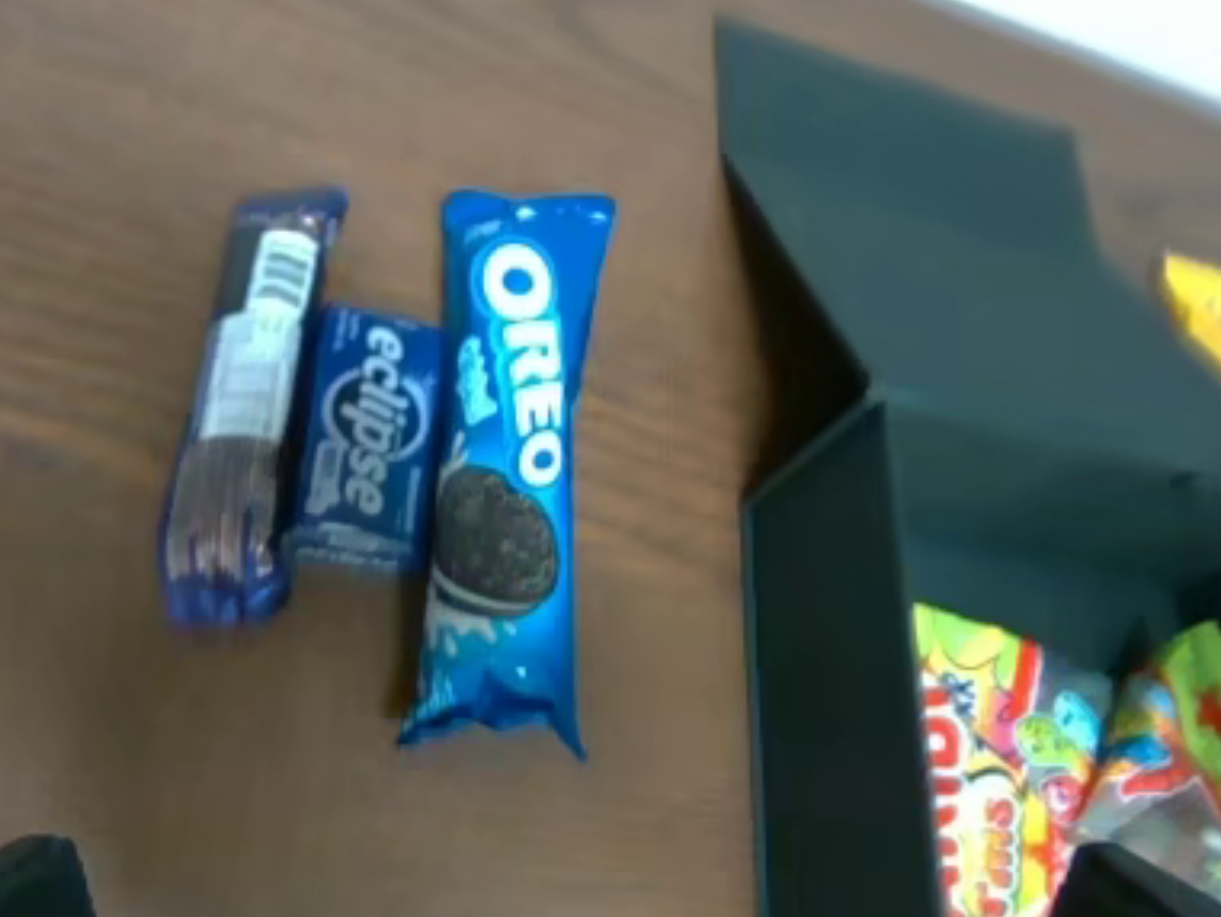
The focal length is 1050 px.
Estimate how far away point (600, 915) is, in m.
0.296
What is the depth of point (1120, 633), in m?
0.401
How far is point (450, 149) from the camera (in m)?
0.383
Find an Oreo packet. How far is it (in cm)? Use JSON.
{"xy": [523, 248], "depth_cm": 33.1}
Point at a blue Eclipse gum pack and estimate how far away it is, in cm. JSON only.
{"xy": [366, 472], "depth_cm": 29.7}
